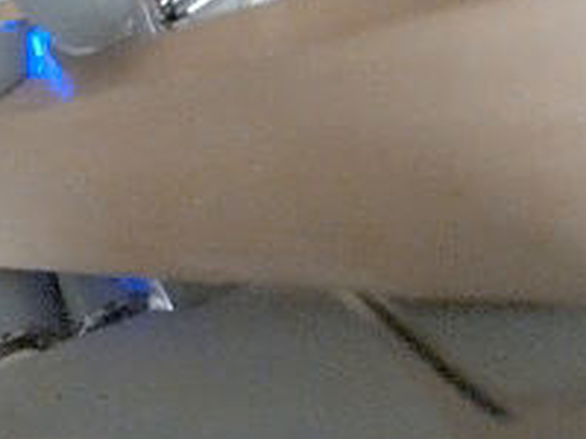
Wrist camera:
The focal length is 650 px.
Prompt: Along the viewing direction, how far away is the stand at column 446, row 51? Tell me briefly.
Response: Depth: 6.5 cm.

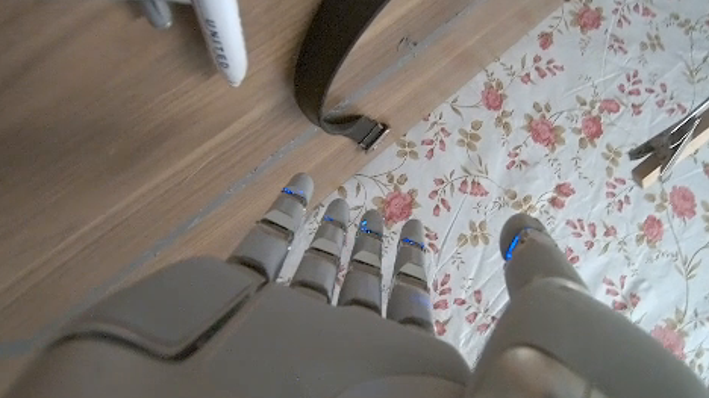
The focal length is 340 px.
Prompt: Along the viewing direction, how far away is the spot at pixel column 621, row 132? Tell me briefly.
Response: Depth: 67.7 cm.

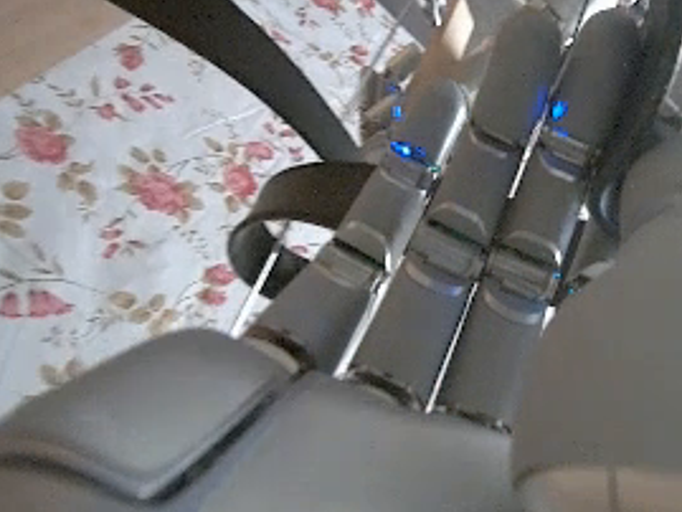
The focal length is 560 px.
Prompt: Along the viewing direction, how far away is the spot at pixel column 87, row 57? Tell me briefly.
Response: Depth: 82.8 cm.

